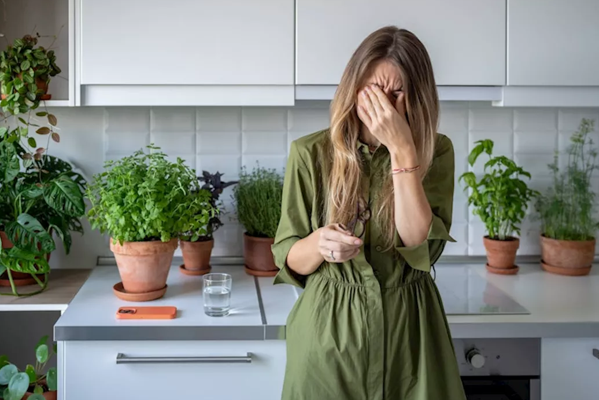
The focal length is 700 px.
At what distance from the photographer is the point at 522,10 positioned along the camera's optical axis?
201cm

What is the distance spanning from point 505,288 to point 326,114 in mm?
837

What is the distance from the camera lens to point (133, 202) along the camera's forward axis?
1.88 meters

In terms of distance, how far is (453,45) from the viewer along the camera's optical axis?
2.01 meters

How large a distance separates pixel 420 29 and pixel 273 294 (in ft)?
2.87

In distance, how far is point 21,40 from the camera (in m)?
2.06

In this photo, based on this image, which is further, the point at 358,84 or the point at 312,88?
the point at 312,88

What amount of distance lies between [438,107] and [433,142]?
0.08m

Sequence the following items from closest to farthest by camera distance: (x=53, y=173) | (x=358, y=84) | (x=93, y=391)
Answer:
(x=358, y=84) → (x=93, y=391) → (x=53, y=173)

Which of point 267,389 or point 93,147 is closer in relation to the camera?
point 267,389

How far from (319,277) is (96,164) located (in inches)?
45.6

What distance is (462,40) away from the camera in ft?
6.61

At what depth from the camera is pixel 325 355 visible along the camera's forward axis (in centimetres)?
146

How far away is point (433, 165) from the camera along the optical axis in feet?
5.01

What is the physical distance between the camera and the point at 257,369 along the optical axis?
1.77 meters

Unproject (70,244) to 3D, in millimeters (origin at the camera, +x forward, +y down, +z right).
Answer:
(2144, 136, -700)

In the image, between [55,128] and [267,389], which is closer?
[267,389]

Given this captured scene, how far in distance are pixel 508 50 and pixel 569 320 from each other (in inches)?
31.3

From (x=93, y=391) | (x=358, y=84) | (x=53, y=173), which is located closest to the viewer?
(x=358, y=84)

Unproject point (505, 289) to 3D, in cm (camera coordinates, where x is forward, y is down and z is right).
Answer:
(206, 27, 61)

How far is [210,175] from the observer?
2225mm

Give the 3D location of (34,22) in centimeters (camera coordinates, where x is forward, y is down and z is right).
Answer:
(232, -58, -87)

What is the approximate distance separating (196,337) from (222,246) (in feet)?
2.35
